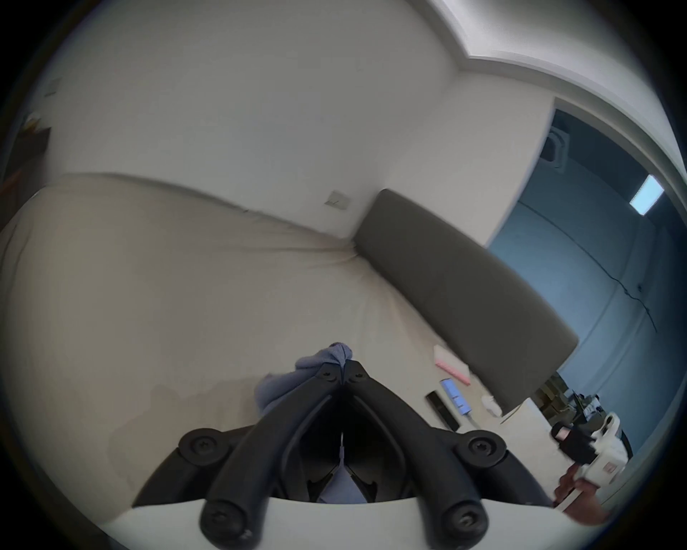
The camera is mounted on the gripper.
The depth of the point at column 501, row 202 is 32.3 inches.
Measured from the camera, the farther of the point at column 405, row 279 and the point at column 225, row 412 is the point at column 405, row 279.
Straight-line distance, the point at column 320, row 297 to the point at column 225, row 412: 18.9 inches.
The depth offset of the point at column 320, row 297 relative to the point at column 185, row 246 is 7.7 inches.
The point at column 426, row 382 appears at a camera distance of 23.0 inches.
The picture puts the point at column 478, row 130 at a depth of 35.2 inches.
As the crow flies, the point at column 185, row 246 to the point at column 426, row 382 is 34.6 inches.
